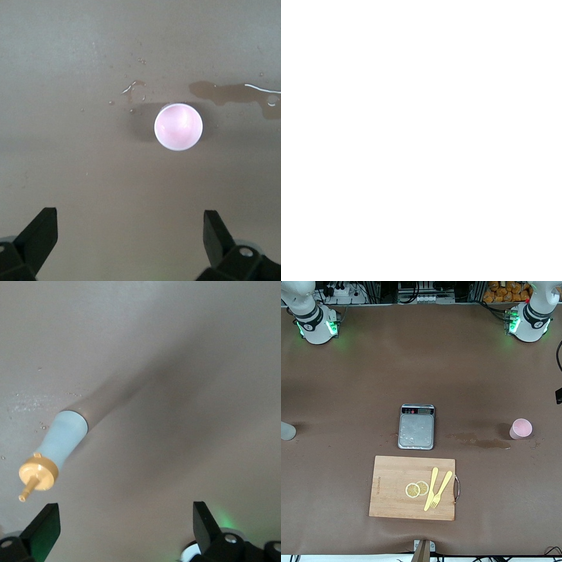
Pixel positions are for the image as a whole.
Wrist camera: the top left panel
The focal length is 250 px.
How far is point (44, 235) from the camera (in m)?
0.134
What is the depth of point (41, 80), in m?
0.466
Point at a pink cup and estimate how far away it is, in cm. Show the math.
Pixel: (178, 126)
Edge pixels: (154, 127), (202, 127)
Span in the image = 202 − 154 = 48 px
True span ≈ 8.0 cm
Depth = focal length × true span / span in the image = 250 × 8.0 / 48 = 41.7 cm
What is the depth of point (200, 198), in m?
0.526
